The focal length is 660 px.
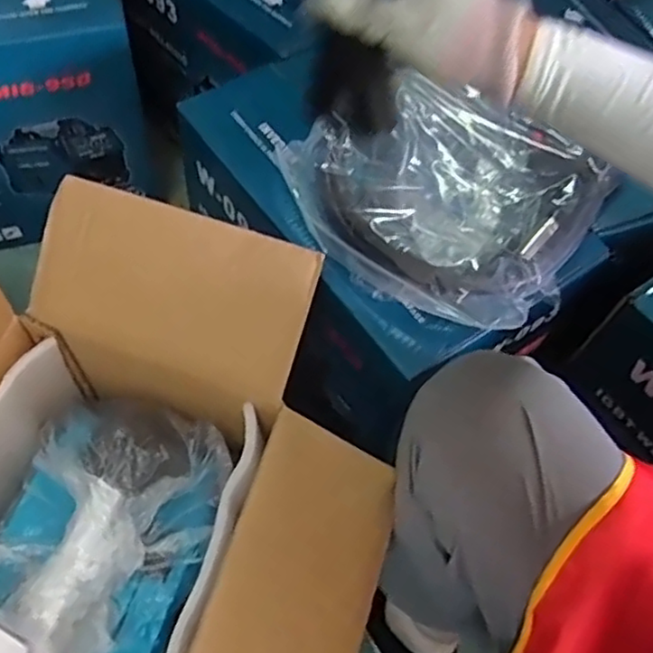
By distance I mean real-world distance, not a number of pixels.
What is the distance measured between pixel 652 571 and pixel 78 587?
1.290ft

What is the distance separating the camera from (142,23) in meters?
0.953

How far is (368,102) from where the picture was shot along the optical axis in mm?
426

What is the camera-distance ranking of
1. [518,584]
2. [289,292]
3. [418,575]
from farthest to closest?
[418,575] → [289,292] → [518,584]

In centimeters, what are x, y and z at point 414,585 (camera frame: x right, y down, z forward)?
(7.4, 21.9, 57.6)

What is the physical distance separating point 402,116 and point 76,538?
18.33 inches

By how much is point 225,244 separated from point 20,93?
450 millimetres

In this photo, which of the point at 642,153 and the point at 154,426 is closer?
the point at 642,153

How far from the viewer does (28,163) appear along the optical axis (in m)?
0.877

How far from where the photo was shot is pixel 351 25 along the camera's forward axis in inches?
14.65

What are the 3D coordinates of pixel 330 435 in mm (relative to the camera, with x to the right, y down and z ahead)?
(3, 88, 544)

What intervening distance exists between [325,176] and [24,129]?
0.462 metres

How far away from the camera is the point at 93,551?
51.0 cm

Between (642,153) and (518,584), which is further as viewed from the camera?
(518,584)

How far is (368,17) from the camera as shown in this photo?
0.366 m

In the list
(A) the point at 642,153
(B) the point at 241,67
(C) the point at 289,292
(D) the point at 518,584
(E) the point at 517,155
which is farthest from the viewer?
(B) the point at 241,67

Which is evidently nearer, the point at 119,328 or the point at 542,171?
the point at 119,328

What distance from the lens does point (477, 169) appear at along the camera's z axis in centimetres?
62.6

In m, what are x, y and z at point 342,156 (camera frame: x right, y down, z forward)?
(0.015, -0.158, 0.613)

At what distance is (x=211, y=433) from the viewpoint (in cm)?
57.3

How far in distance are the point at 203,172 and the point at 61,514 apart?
373 millimetres

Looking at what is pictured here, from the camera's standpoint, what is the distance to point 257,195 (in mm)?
640

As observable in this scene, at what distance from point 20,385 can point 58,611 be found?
18.0 centimetres
